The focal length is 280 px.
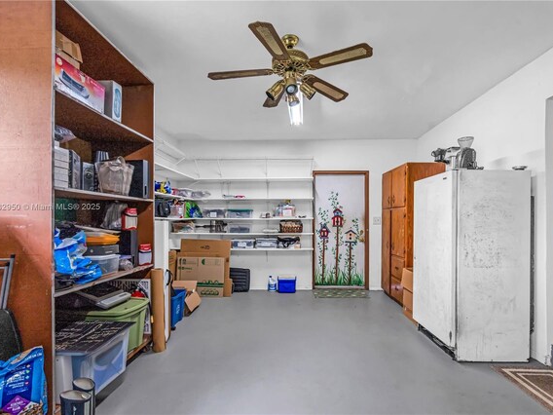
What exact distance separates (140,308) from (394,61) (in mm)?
3050

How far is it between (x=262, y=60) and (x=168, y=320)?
2705 mm

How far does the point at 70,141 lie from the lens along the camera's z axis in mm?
2465

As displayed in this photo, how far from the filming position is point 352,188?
16.8 ft

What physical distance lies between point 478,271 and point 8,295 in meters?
3.35

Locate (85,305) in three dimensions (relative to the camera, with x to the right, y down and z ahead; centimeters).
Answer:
(-148, 76, 226)

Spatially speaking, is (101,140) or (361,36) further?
(101,140)

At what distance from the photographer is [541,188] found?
7.88 ft

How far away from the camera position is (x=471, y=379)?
2200 mm

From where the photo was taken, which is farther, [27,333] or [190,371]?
[190,371]

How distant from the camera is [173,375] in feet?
7.57

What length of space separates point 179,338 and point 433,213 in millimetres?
2930

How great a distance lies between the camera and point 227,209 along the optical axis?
5.17 meters

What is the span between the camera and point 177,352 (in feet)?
8.87

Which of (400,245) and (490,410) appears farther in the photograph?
(400,245)

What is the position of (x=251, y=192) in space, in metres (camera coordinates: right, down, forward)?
(-0.45, -0.28, 5.28)

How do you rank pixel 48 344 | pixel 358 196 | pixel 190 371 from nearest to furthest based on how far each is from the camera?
pixel 48 344 < pixel 190 371 < pixel 358 196

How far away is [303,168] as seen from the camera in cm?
523

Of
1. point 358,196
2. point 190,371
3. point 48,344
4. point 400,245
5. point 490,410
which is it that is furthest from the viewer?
point 358,196

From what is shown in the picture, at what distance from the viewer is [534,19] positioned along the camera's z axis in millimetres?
1914

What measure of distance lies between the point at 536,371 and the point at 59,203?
406cm

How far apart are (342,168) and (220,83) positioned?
2.85 m

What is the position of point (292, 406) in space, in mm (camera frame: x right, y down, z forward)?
(111, 1334, 1899)
